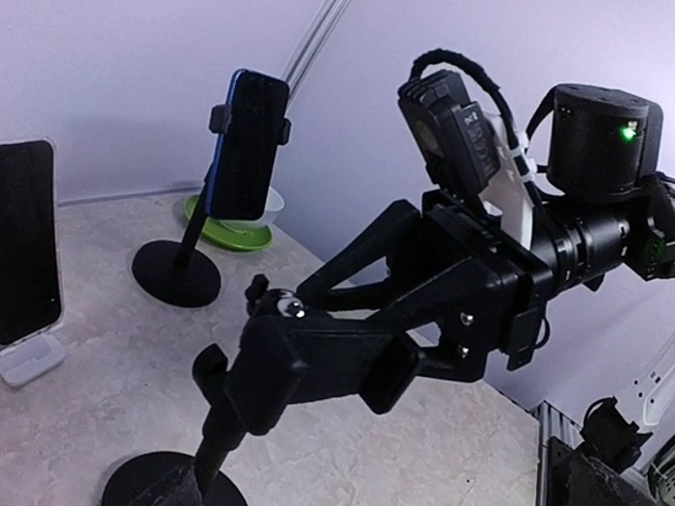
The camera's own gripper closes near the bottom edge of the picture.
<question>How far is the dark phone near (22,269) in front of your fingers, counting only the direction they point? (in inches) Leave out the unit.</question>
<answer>6.3</answer>
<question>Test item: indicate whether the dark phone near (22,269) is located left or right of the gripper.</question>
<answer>left</answer>
